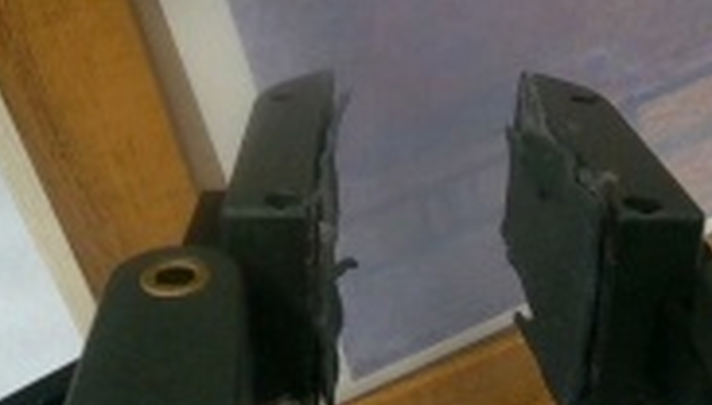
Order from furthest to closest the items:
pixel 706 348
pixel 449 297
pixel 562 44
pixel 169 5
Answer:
pixel 449 297
pixel 562 44
pixel 169 5
pixel 706 348

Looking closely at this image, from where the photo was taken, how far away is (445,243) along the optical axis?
18.5 cm

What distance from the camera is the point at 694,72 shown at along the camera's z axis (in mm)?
185

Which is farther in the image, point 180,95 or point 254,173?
point 180,95

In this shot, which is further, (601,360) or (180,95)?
(180,95)

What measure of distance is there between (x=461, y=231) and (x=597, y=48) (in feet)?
0.157

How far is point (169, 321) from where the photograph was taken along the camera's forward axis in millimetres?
67

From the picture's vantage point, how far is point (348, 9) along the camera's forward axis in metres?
0.148

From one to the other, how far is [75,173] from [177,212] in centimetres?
1.9

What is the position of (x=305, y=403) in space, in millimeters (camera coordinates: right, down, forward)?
(-5, 19, 82)

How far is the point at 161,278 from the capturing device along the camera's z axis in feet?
0.244

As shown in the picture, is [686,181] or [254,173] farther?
[686,181]

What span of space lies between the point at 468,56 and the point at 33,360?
0.152m

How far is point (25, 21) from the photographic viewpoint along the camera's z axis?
124 mm

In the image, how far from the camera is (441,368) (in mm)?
201

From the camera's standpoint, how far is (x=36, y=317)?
0.802 ft

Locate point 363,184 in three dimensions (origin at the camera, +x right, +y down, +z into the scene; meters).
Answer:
(0.002, -0.004, 0.170)

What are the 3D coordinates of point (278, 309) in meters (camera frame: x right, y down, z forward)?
(-0.007, 0.010, 0.079)

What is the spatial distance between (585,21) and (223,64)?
7.4 centimetres

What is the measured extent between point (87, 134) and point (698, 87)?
0.432 feet

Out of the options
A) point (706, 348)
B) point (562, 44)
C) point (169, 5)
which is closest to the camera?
point (706, 348)

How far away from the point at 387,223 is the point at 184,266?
0.343 ft

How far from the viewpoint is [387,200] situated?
0.174 meters
